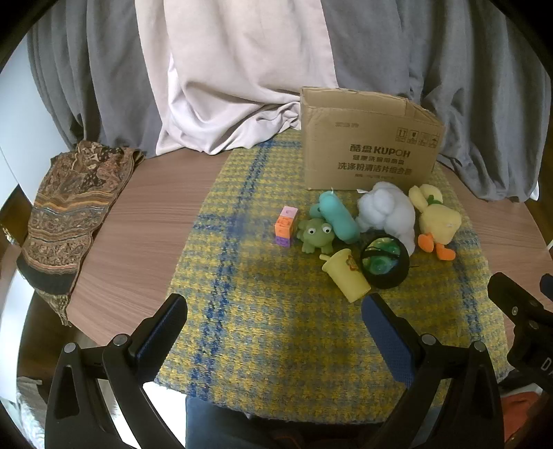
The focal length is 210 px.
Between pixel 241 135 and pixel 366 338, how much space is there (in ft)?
1.60

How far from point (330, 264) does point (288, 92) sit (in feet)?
1.48

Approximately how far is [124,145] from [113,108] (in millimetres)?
153

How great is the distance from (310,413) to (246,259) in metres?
0.21

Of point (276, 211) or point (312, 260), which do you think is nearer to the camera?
point (312, 260)

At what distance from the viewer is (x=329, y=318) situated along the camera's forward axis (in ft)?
0.73

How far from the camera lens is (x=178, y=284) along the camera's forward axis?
0.886 feet

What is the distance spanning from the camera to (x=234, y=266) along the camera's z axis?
0.28 metres

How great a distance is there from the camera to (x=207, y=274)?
0.28m

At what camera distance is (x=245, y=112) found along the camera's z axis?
1.491 ft

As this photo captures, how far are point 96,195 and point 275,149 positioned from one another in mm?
504

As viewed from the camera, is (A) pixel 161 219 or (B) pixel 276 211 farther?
(A) pixel 161 219

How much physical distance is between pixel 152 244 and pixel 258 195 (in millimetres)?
206

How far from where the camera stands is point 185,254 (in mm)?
302

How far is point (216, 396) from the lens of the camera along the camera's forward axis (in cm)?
17.7

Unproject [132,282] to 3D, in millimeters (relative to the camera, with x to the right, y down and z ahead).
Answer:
(-229, 77, 283)

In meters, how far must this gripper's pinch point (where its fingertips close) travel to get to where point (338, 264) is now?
0.12

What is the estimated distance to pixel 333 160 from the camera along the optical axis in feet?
1.00

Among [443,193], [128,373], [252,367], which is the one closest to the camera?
[128,373]

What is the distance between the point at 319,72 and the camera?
40.9 centimetres

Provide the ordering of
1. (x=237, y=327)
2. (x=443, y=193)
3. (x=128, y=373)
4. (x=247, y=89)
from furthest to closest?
1. (x=247, y=89)
2. (x=443, y=193)
3. (x=237, y=327)
4. (x=128, y=373)

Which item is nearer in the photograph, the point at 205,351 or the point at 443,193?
the point at 205,351

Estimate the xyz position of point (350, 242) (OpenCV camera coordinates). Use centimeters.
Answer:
(10.2, 1.0, 27.2)

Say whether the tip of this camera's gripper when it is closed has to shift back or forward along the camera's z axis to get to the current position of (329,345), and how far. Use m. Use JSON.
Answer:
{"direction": "forward", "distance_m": 0.074}

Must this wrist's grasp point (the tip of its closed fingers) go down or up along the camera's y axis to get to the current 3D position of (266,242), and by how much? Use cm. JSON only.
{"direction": "up", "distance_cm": 2.4}

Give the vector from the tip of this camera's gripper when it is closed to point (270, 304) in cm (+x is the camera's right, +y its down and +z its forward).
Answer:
(-0.4, 4.9, 11.3)

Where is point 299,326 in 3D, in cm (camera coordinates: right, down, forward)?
(2.8, 10.4, 22.3)
